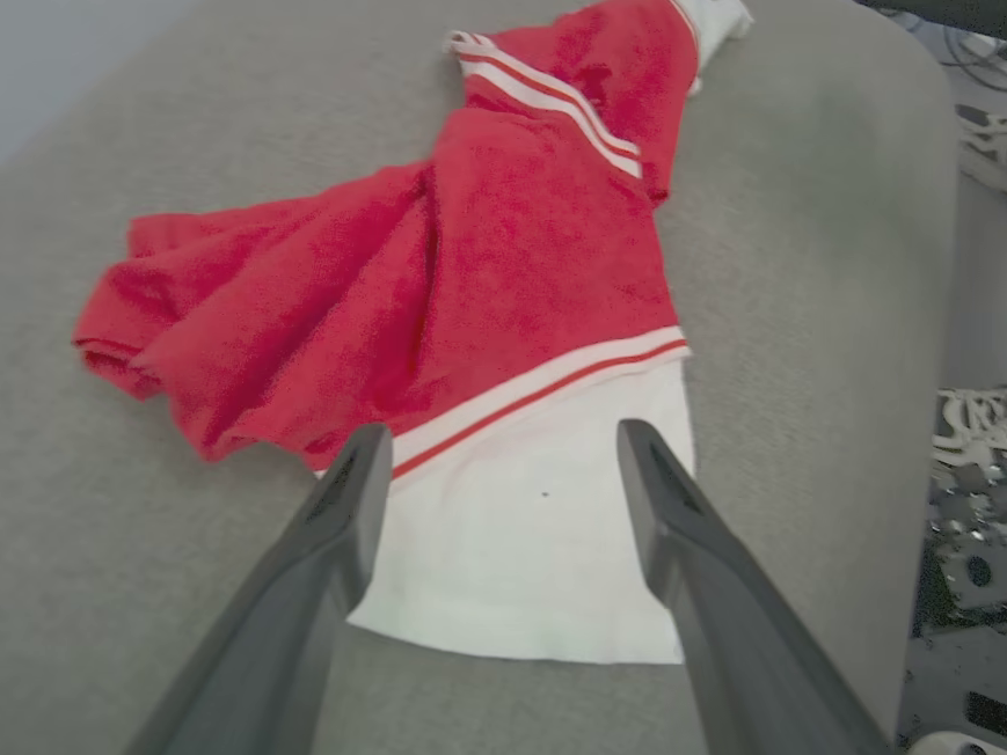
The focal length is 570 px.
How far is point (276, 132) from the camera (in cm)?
31.4
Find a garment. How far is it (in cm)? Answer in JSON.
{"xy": [436, 302], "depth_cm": 22.7}
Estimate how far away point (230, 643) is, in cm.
6.0
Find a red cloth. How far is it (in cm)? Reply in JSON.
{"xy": [322, 314], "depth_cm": 22.3}
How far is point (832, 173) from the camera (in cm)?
33.0
